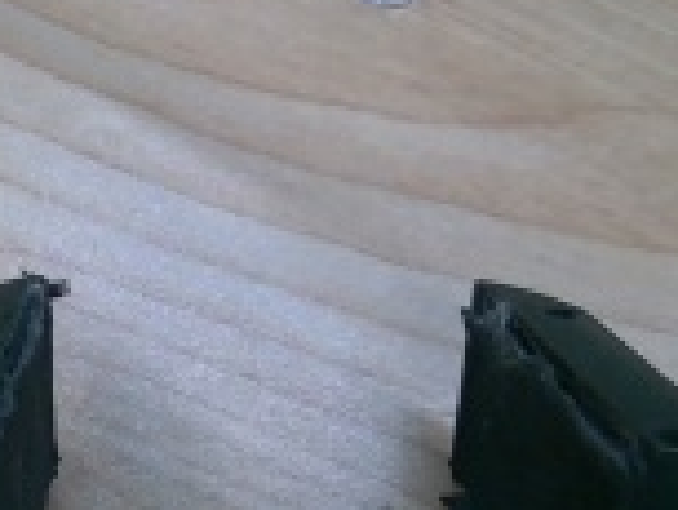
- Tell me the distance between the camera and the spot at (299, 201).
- Approx. 130mm
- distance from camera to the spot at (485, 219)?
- Approx. 132mm
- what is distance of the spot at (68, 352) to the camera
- Approx. 114mm
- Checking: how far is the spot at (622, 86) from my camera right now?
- Approx. 147mm
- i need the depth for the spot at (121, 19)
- Approx. 145mm
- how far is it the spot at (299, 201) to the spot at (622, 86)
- Approx. 51mm
